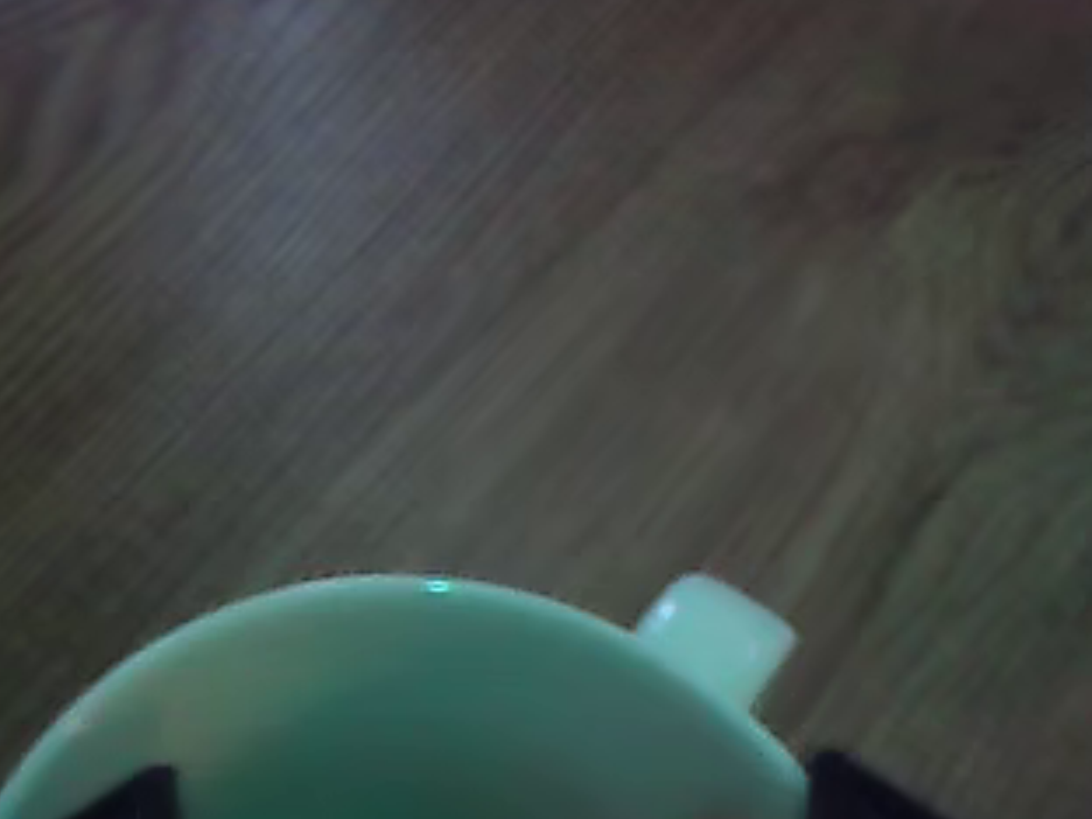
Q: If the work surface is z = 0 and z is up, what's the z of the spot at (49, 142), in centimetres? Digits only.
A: 0.0
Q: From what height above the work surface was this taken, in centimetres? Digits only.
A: 20.6
